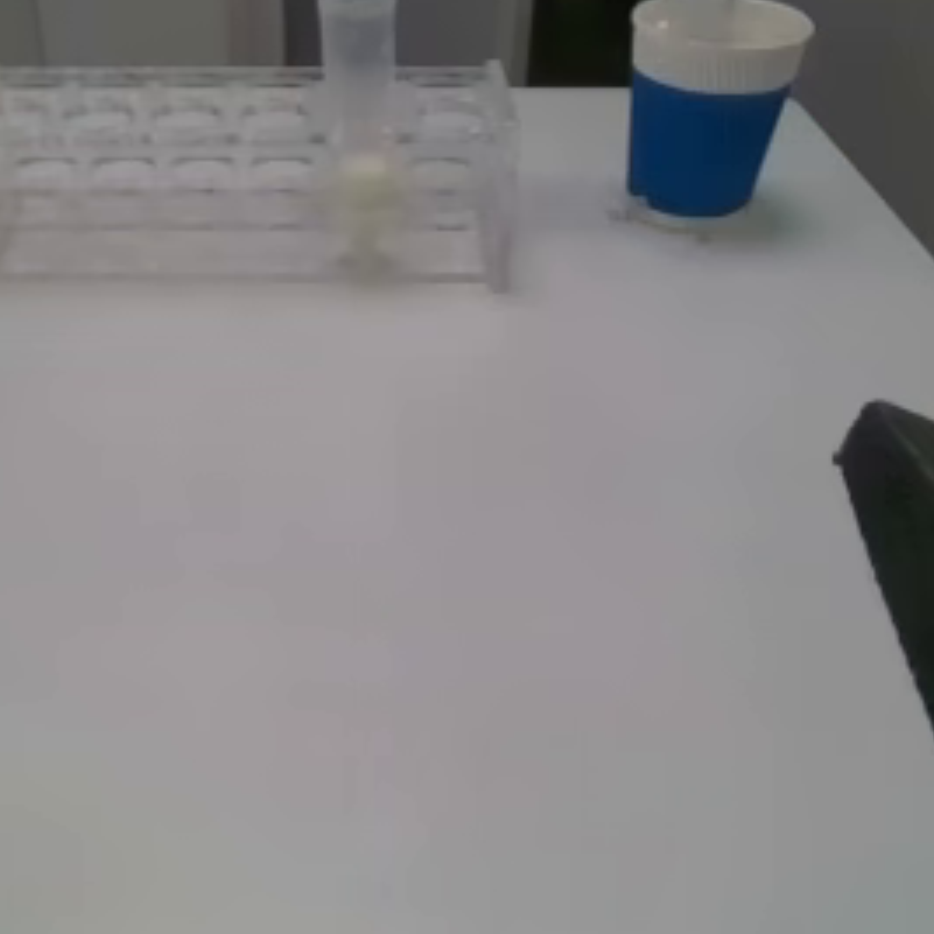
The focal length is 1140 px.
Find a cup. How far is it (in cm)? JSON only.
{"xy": [718, 47], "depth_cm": 47.8}
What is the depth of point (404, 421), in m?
0.419
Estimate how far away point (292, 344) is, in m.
0.460
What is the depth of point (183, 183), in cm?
50.3
